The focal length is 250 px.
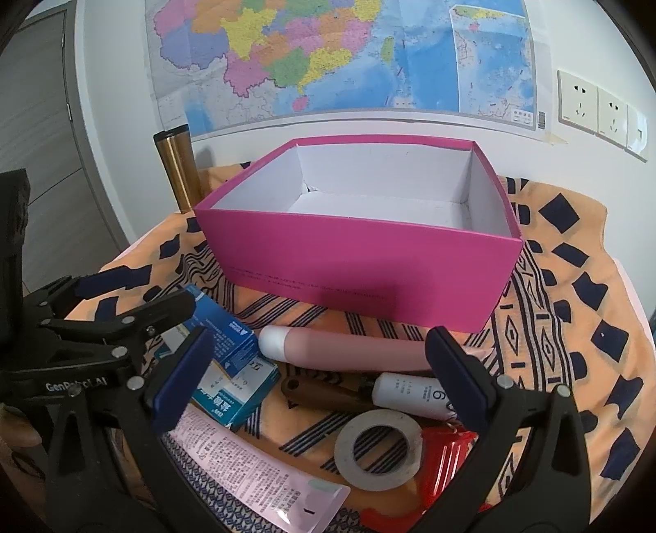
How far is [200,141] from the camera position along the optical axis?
1.837 ft

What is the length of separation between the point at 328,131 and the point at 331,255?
1.025 ft

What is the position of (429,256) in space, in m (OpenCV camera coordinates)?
(0.075, -0.001, 0.160)

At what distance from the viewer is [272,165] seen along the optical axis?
1.157ft

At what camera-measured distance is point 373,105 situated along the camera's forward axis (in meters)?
0.350

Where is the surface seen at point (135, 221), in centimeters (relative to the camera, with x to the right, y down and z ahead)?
(-96.6, -19.3, 107.6)

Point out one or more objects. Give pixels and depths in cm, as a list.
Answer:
- long pink tube (349,349): 16.2 cm
- brown handle (324,394): 16.2 cm
- tape roll (377,447): 13.3 cm
- pink printed tube (254,468): 11.3 cm
- empty magenta box (361,254): 18.3 cm
- blue-and-white medicine carton (224,332): 18.2 cm

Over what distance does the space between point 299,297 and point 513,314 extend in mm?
221

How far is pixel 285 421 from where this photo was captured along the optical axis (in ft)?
0.521

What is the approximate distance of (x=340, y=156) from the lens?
0.382m

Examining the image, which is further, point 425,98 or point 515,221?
point 425,98

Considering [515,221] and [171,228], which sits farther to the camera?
[171,228]

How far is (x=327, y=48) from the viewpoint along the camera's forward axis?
0.313 meters

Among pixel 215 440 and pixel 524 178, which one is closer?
pixel 215 440

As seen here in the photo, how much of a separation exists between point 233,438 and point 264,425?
0.030 m

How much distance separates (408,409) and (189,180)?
55.3cm

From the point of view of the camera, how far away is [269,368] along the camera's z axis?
0.593 ft

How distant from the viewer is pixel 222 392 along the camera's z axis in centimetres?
16.4
